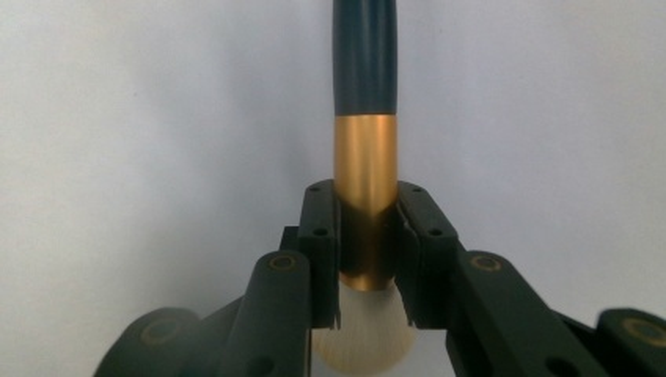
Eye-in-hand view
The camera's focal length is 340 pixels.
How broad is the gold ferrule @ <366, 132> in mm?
12 mm
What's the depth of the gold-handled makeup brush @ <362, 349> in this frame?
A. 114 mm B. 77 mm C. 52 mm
B
